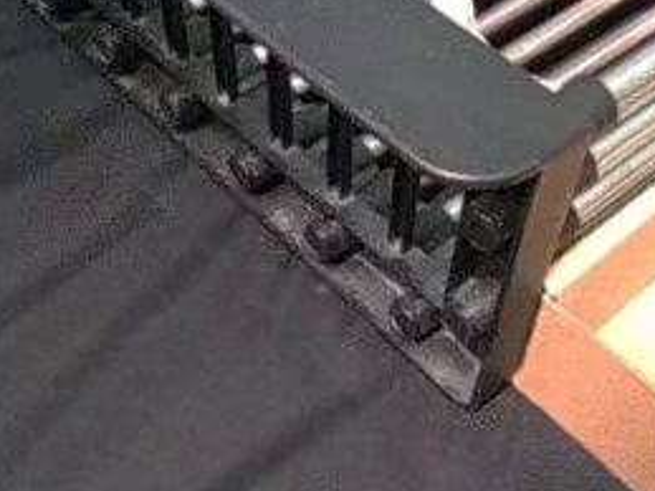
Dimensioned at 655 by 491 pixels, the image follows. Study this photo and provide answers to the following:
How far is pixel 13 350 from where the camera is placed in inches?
9.83

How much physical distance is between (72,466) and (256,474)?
0.043 metres

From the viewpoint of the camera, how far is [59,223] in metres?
0.277

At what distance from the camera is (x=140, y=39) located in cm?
29.6

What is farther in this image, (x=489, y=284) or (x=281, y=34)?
(x=489, y=284)

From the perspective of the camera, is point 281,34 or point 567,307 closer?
point 281,34

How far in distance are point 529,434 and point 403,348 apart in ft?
0.123

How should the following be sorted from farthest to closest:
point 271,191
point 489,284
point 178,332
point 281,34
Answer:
point 271,191 > point 178,332 > point 489,284 > point 281,34

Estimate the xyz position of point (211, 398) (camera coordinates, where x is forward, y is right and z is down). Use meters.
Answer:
(0.240, -0.028, 0.037)

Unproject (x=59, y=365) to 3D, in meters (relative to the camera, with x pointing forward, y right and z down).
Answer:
(0.247, -0.066, 0.030)

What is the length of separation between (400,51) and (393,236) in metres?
0.062

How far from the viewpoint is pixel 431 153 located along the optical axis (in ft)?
0.553

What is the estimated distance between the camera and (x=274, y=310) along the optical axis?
0.844ft

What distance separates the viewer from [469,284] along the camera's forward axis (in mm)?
219

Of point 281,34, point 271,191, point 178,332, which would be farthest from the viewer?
point 271,191

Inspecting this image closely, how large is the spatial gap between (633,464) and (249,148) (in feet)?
0.435

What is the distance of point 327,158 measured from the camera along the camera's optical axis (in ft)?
0.810

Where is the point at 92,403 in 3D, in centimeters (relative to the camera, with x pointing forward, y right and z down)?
(23.9, -5.7, 3.8)

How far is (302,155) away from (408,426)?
75 mm

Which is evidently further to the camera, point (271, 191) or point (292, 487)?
point (271, 191)

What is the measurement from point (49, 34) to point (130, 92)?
44 millimetres

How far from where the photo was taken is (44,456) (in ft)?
0.754

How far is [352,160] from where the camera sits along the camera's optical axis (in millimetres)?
246
